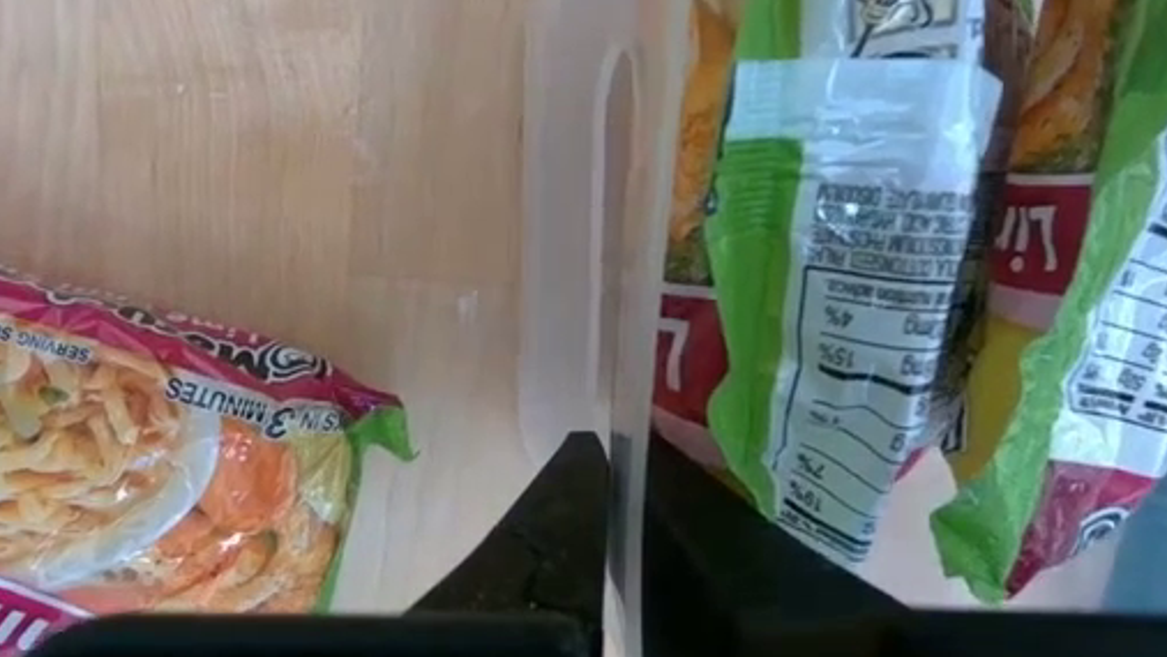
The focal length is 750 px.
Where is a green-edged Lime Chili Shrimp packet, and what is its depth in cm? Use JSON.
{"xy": [849, 199], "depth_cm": 9.0}
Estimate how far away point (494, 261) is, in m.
0.17
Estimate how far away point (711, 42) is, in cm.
9.6
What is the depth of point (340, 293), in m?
0.16
